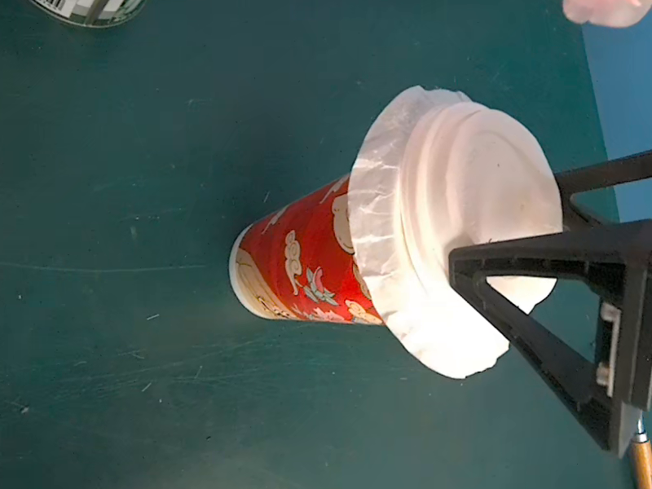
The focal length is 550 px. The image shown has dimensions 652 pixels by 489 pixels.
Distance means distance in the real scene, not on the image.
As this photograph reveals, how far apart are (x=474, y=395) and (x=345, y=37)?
29.0 cm

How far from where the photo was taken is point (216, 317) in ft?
1.117

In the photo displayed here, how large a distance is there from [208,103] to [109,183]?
0.072 m

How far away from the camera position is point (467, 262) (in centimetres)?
18.9

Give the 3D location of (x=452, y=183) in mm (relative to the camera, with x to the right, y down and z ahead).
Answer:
(49, -21, 200)

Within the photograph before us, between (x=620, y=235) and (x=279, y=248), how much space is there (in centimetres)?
17.9

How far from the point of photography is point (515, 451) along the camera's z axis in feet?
1.553

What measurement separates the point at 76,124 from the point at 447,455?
33.0cm

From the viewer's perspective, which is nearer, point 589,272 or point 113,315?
point 589,272

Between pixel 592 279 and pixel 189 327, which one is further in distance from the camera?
pixel 189 327

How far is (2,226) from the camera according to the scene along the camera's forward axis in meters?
0.291

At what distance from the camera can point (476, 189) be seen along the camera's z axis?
0.668ft

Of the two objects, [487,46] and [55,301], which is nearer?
[55,301]

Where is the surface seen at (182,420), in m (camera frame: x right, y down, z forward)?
(-0.072, 0.088, 0.326)

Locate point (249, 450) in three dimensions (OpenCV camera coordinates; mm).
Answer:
(-39, 111, 344)

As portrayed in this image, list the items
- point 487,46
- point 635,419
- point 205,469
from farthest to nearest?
1. point 487,46
2. point 205,469
3. point 635,419

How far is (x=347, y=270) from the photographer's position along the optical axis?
239 mm

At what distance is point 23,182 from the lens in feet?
0.973

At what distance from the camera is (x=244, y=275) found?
33.2 centimetres

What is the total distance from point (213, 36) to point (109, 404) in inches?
8.04

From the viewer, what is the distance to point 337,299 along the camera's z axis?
0.259 metres

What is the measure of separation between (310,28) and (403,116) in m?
0.214

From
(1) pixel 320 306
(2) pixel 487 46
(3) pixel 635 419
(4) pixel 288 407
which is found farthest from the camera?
(2) pixel 487 46
